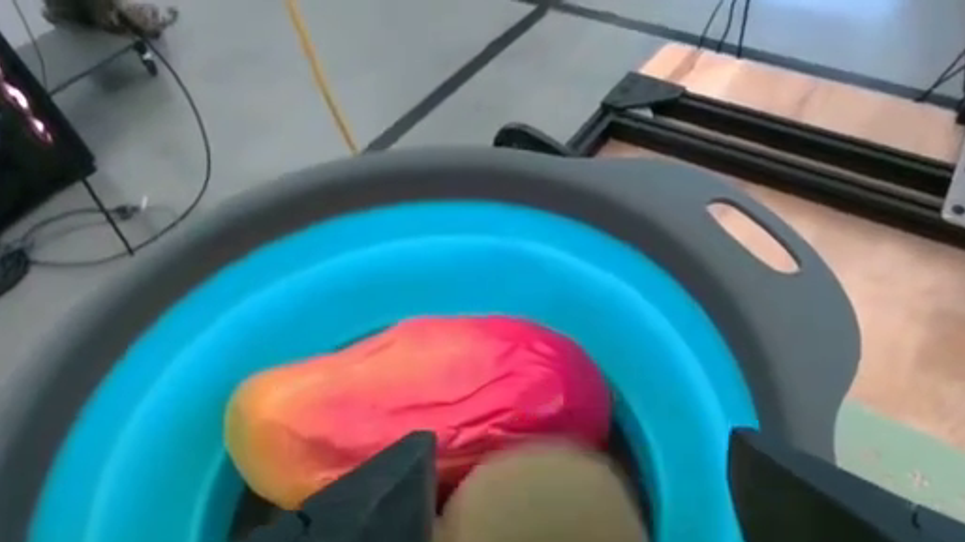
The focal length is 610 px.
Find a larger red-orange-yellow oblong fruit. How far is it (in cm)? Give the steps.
Location: (487, 381)
Edges: (236, 463), (588, 357)
Size in the image = √((588 − 236)² + (463 − 357)²) = 368 px
Physical size ≈ 11.0 cm
Distance from the camera = focal length × physical size ÷ size in the image = 610 × 11.0 ÷ 368 = 18.2 cm
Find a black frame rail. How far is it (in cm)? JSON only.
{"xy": [866, 179], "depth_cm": 51.0}
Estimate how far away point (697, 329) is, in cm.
17.2
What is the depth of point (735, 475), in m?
0.104
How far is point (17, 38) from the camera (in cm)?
234.5
